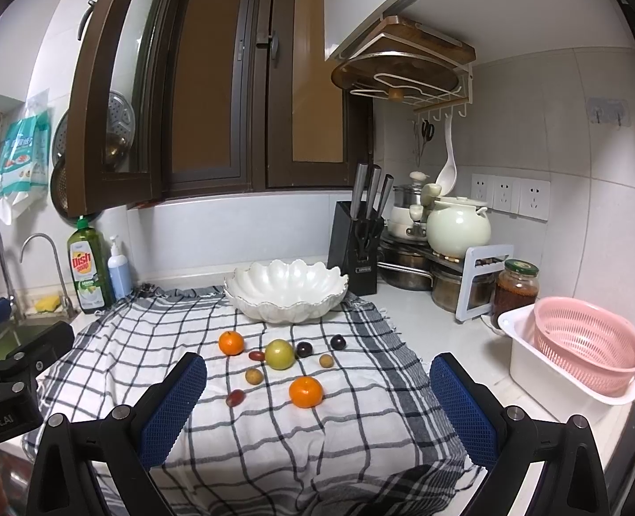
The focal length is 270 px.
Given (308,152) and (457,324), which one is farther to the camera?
(308,152)

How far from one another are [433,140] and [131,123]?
81.7 centimetres

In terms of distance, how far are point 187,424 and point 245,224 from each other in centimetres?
55.5

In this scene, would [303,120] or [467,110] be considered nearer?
[467,110]

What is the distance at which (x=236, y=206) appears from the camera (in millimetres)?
715

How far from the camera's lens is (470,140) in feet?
2.089

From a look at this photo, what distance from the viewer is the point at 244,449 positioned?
0.813 feet

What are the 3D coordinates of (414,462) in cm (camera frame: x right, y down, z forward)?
(10.6, 22.0, 22.2)

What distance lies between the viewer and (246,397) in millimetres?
339

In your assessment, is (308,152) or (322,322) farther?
(308,152)

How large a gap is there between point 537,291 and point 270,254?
69.5 centimetres

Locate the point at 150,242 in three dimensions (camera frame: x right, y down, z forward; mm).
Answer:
(-465, -47, 659)

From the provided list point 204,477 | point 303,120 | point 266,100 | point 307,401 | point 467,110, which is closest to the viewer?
point 204,477

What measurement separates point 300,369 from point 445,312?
14.84 inches

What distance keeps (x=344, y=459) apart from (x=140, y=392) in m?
0.312

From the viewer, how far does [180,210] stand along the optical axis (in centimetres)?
66.6

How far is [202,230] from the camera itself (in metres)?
0.701

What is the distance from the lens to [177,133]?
73.4 cm

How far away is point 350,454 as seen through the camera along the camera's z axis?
0.807 ft

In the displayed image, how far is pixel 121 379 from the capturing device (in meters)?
0.335

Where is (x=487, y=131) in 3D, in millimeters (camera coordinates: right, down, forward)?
(453, -347, 573)

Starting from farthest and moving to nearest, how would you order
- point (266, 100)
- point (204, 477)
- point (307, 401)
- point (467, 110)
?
point (266, 100)
point (467, 110)
point (307, 401)
point (204, 477)

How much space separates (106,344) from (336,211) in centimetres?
63.0
